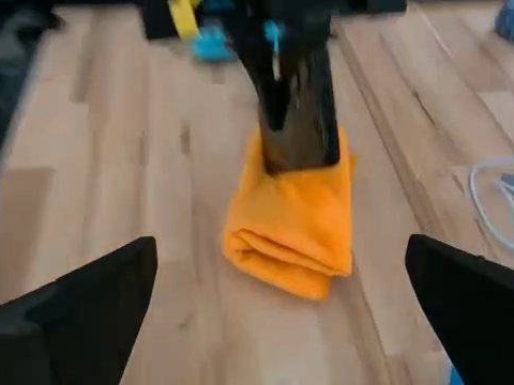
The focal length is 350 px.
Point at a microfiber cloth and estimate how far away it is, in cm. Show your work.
Location: (287, 229)
Opposite edges: (228, 213), (350, 214)
Size in the image = √((350 − 228)² + (214 − 213)²) = 122 px
Physical size ≈ 10.1 cm
Distance = focal length × physical size / size in the image = 350 × 10.1 / 122 = 29.0 cm
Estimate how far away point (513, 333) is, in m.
0.068
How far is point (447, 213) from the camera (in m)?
0.331
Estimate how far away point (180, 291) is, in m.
0.276
